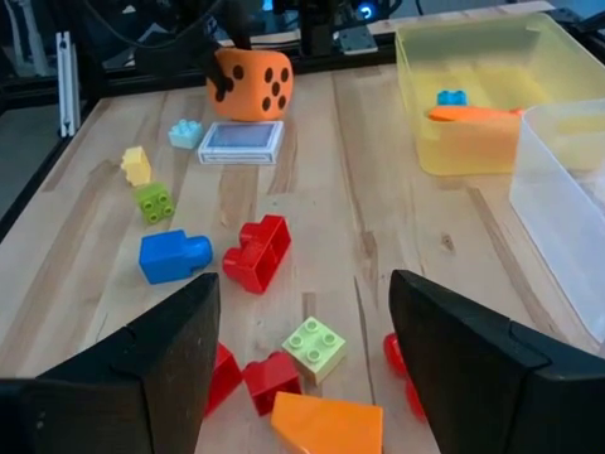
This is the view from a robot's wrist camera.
Input: Judging by the photo, are the gripper fingertips left of the die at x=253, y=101 or right of it?
Output: right
Input: which direction in depth does the green block at x=315, y=344 travel to get to the die: farther from the camera or closer to it?
Output: farther
Input: With respect to the die, where is the orange block at x=325, y=426 in depth from the camera: closer or farther?
Output: closer
Input: In the image, should the orange block at x=325, y=426 move up or down to reach the green block at x=315, y=344?
Output: up
Input: On screen, must the green block at x=315, y=344 move down or up to reach the die?
Output: up
Input: Could you check whether the green block at x=315, y=344 is right or left of the gripper in this image?
Output: right
Input: Relative to the gripper, is the orange block at x=325, y=426 on the right? (yes/no)
Output: yes
